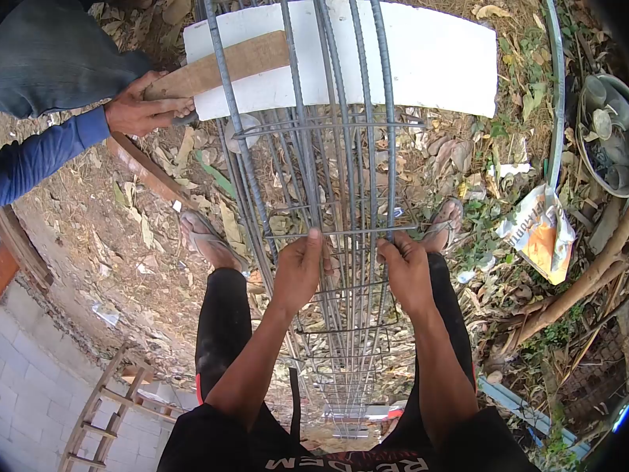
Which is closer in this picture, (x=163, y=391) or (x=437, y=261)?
(x=437, y=261)

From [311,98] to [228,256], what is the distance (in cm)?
51.3

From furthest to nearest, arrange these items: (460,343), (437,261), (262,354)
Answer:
1. (437,261)
2. (460,343)
3. (262,354)

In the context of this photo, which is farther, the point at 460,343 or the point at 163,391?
the point at 163,391

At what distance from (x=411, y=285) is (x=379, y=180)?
0.344 m

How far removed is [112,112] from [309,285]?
0.427 m

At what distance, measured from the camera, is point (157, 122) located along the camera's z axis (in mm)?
295

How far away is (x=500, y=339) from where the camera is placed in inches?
31.70

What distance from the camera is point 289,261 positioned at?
350mm

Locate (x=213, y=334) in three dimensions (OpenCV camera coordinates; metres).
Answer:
(-0.210, 0.208, 0.449)

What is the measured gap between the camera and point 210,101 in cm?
35.6

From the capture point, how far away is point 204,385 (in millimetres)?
342

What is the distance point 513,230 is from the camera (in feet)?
1.916

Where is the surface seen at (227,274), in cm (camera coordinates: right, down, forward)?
(-24.6, 11.1, 65.3)

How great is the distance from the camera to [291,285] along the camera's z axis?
0.335 metres

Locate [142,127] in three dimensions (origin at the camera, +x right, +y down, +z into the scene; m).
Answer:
(-0.271, -0.174, 0.284)

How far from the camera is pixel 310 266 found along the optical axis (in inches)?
13.26

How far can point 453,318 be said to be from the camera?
1.365 ft

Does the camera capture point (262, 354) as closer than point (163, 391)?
Yes

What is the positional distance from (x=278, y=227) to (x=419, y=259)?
412 mm

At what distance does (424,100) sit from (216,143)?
18.28 inches

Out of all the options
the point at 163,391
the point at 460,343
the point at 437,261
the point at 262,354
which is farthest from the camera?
the point at 163,391

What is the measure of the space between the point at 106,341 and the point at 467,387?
100.93 inches
